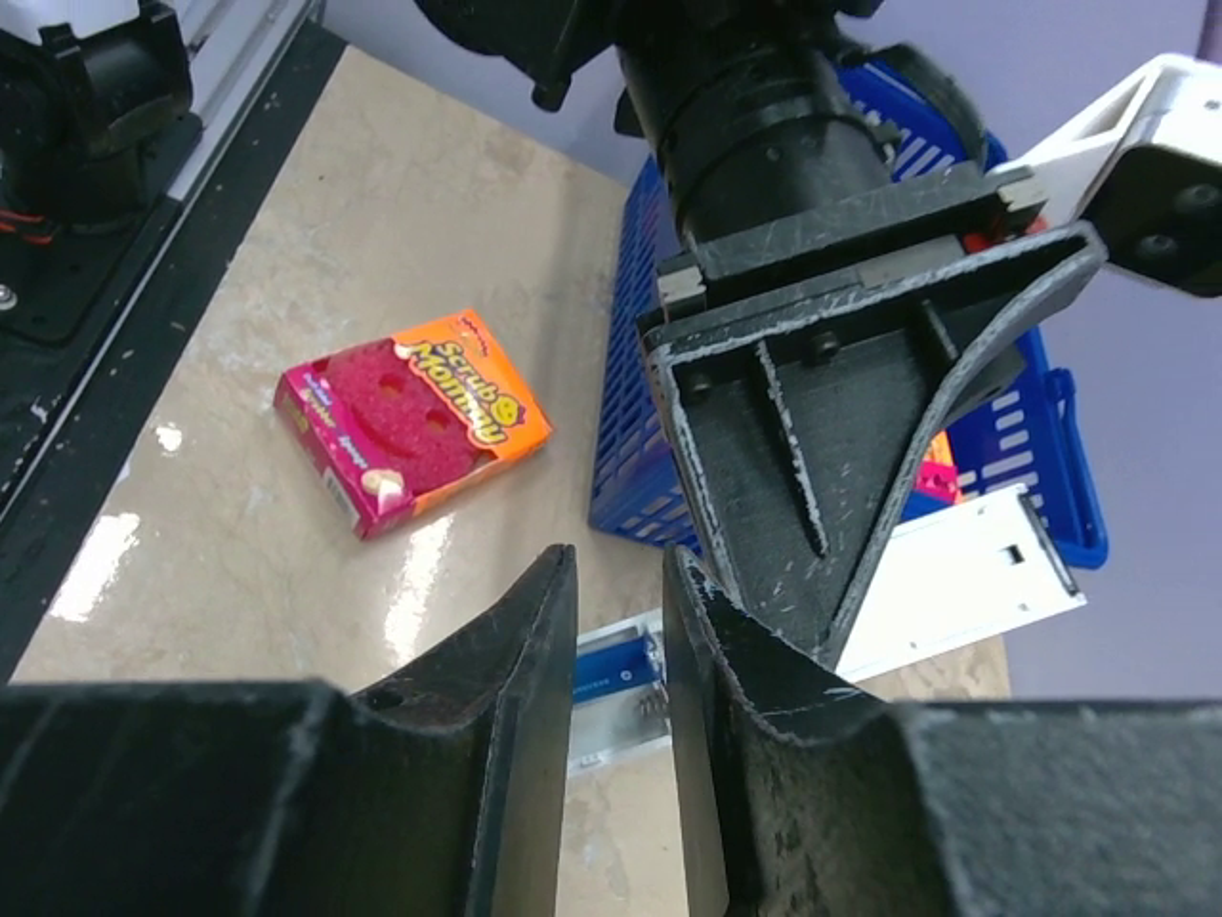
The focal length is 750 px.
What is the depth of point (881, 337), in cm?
17.3
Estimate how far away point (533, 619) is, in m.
0.101
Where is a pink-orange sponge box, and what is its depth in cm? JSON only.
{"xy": [405, 419], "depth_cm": 45.3}
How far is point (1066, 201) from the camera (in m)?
0.184
